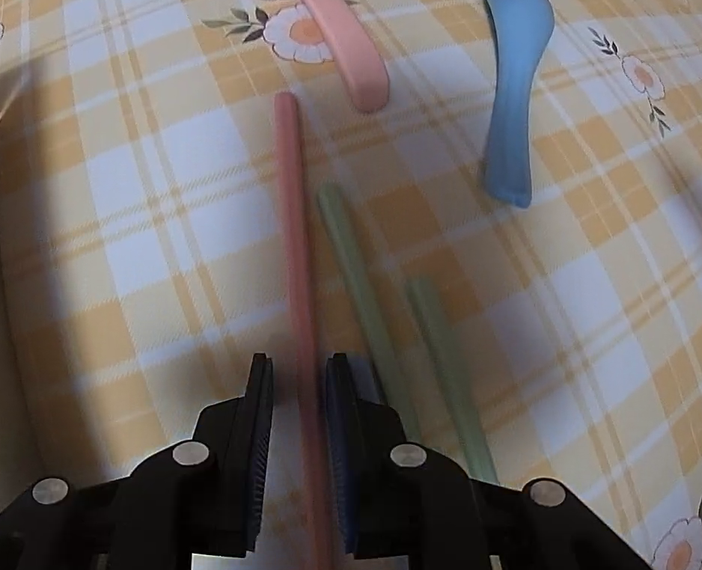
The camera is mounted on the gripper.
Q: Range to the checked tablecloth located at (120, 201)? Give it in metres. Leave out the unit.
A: 0.139
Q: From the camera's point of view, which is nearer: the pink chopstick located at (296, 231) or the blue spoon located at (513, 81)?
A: pink chopstick
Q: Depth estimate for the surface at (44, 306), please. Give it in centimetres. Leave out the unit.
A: 12.6
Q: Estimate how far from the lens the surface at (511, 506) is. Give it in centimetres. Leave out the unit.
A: 7.2
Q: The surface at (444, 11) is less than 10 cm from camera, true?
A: no
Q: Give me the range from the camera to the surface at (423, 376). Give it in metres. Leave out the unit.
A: 0.137
